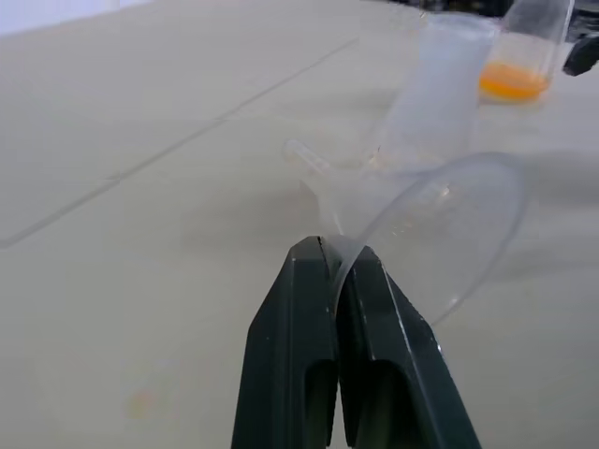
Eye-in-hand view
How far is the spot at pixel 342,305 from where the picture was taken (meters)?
0.071 m
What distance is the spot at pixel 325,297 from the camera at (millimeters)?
65 mm
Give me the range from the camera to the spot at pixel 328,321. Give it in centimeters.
6.1 cm
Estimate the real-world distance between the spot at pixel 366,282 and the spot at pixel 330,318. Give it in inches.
0.5 in
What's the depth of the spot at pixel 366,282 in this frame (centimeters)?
7.1 cm
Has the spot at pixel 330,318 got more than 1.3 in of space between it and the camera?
yes
